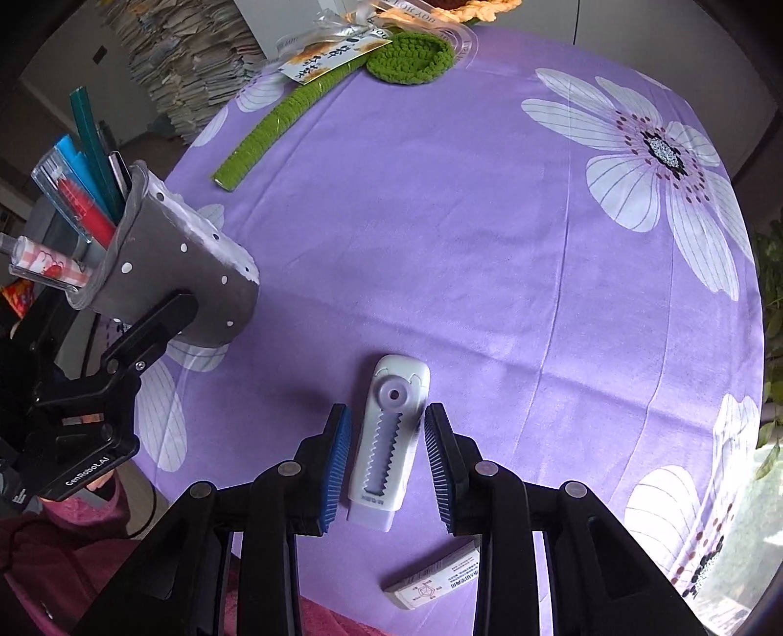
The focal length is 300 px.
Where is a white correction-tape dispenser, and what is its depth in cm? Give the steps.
Pixel: (387, 441)
Edges: (360, 436), (416, 448)
Size in pixels = sqrt((416 - 360)**2 + (448 - 436)**2) = 57 px
Real size ~ 2.4 cm
Distance from the camera = focal length * real size / size in pixels = 300 * 2.4 / 57 = 12.6 cm
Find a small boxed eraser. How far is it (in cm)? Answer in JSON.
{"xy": [436, 582], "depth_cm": 10.2}
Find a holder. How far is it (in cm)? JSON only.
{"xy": [181, 274], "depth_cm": 10.8}
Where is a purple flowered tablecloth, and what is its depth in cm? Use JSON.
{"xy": [441, 220], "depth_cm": 15.4}
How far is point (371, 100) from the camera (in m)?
0.195
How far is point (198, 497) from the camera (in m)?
0.061
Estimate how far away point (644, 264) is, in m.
0.125
